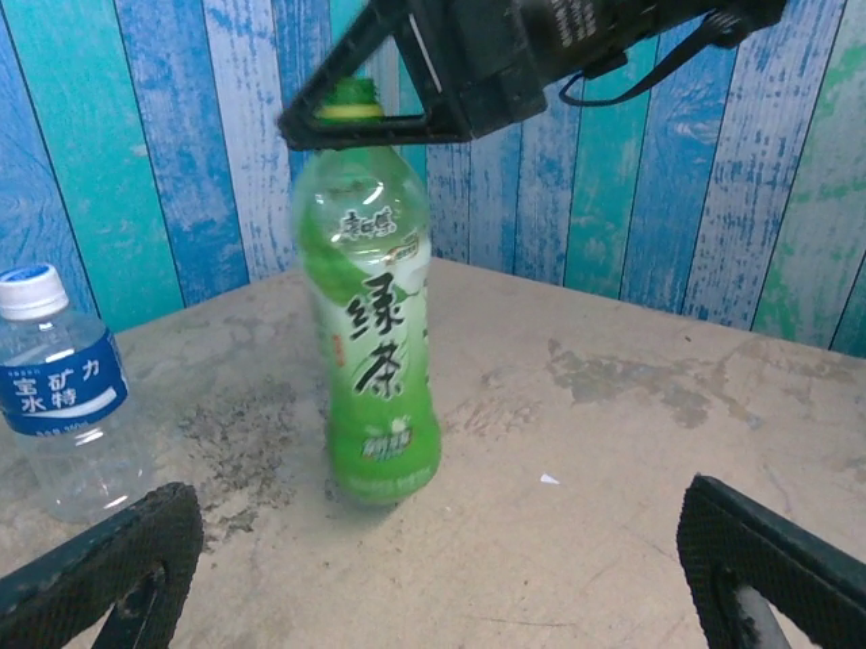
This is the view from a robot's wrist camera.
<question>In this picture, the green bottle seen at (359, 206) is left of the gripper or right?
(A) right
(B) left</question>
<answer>B</answer>
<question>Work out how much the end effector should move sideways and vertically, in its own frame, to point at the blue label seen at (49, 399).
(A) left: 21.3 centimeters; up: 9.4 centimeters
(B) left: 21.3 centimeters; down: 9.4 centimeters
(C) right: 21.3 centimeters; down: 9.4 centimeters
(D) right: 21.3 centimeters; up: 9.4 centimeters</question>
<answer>B</answer>
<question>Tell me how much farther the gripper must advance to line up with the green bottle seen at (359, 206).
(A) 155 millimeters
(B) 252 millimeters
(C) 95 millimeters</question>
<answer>A</answer>
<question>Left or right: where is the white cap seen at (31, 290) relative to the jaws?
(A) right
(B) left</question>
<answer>B</answer>
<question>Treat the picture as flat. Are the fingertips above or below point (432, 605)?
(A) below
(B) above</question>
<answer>B</answer>
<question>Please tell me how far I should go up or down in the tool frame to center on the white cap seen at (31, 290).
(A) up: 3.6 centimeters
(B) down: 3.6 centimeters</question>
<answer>B</answer>
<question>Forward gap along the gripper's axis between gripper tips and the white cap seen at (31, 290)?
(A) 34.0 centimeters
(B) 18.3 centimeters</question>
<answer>B</answer>
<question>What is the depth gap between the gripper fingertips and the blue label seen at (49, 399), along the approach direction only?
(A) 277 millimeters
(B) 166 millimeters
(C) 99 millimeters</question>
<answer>B</answer>
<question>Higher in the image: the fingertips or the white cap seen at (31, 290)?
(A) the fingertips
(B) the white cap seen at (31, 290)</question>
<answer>B</answer>
